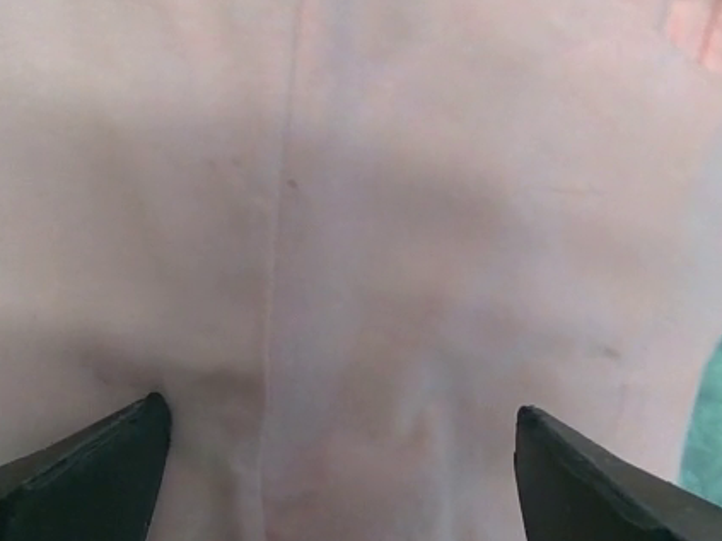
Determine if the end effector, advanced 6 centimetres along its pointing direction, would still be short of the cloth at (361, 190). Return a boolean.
False
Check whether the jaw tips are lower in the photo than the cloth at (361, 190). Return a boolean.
True
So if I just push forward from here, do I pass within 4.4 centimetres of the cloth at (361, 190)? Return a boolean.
True
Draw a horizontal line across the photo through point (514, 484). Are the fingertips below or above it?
Above
